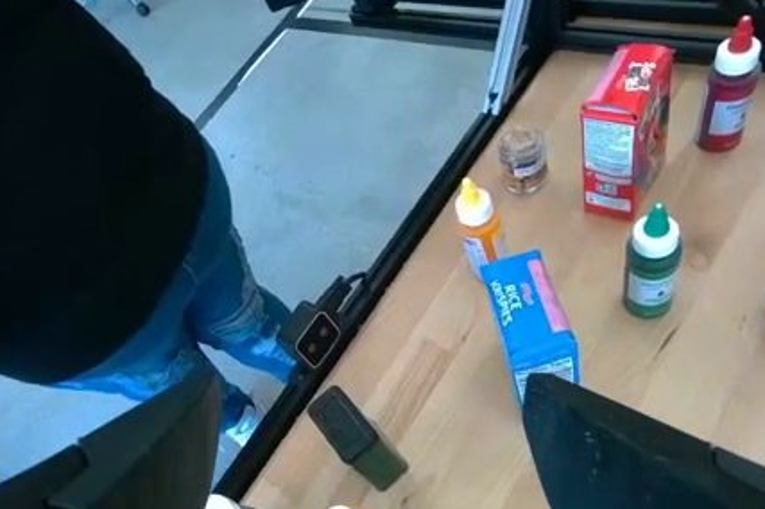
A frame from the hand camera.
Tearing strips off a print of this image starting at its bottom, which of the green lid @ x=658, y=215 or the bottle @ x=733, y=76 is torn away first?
The green lid.
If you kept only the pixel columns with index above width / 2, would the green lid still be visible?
Yes.
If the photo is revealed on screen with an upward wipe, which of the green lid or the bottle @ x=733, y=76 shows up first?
The green lid.
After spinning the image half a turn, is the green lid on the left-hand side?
Yes.
